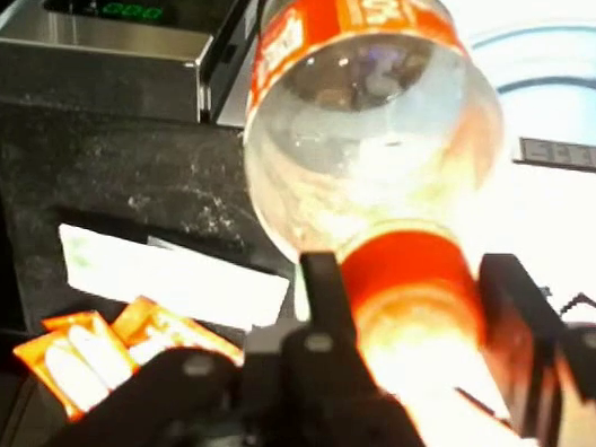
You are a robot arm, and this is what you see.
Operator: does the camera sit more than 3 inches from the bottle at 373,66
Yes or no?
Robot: yes
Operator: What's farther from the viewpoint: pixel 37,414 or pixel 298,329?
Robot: pixel 37,414
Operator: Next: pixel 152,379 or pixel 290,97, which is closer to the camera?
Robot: pixel 152,379
